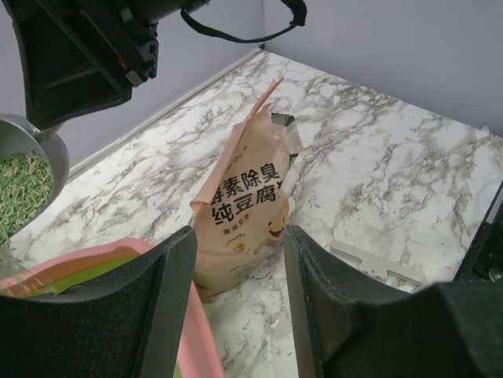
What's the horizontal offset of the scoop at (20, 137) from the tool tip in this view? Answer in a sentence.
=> Lining my fingers up with the scoop at (20, 137) takes a sideways move of 17.2 cm to the left.
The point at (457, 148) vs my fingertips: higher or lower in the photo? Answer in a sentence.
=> In the photo, the point at (457, 148) appears higher than the fingertips.
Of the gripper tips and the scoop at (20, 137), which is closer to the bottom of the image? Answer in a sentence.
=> The gripper tips are closer to the bottom edge than the scoop at (20, 137).
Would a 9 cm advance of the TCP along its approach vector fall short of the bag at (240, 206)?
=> Yes
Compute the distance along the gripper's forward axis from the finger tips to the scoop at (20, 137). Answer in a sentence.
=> The gripper's remaining advance to be level with the scoop at (20, 137) is 10.3 cm.
